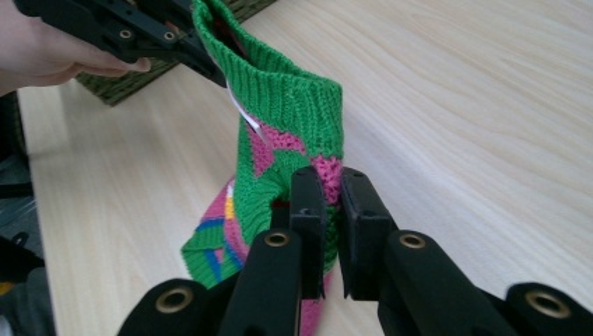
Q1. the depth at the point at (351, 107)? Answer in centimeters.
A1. 26.9 cm, roughly.

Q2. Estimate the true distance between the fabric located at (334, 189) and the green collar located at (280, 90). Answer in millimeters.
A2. Roughly 43 mm.

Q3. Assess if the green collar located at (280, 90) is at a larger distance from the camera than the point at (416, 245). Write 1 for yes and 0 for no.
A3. 1

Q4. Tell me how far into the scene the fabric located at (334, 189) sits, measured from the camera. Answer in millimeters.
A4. Its depth is about 97 mm.

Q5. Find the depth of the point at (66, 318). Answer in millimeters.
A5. The point at (66, 318) sits about 242 mm away.

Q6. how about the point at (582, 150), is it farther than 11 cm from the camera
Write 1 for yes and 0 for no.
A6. 1

